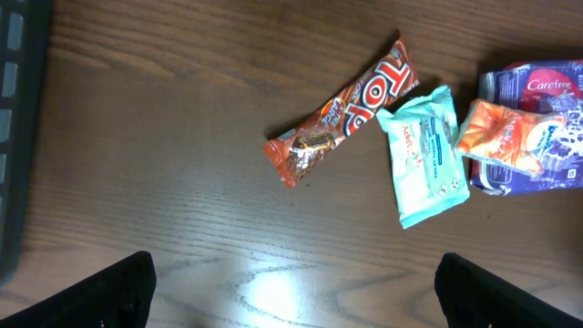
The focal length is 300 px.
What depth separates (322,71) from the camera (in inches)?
11.75

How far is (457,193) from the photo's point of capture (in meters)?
0.304

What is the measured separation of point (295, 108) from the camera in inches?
11.85

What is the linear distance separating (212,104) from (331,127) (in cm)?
11.9

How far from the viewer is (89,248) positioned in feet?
0.982

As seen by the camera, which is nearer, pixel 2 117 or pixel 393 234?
pixel 2 117

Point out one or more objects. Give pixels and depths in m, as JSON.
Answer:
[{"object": "purple pack", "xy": [524, 180], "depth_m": 0.279}, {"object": "chocolate bar", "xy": [342, 109], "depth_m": 0.291}, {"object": "orange sachet", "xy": [501, 137], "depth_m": 0.254}, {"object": "teal packet", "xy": [426, 155], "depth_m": 0.285}]

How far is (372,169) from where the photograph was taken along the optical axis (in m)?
0.318

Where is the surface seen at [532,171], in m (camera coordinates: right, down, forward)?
(0.206, 0.006, 0.253)

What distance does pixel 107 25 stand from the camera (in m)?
0.273

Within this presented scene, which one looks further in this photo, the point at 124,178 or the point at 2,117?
the point at 124,178

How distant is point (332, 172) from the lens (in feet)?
1.030

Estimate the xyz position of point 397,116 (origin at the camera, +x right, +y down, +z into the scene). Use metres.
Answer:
(0.098, -0.046, 0.280)

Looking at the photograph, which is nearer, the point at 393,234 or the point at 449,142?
the point at 449,142

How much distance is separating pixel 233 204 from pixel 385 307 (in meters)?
0.214

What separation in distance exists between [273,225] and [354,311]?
0.462ft

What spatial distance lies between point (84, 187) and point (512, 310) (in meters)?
0.342

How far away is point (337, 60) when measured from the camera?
29.9cm
